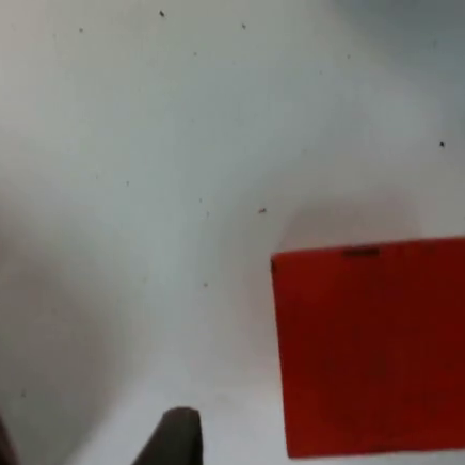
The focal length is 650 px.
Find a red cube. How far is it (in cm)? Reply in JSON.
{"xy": [381, 346], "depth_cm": 15.8}
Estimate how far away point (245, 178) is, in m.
0.206
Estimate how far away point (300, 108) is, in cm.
20.6
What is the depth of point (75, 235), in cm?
21.0
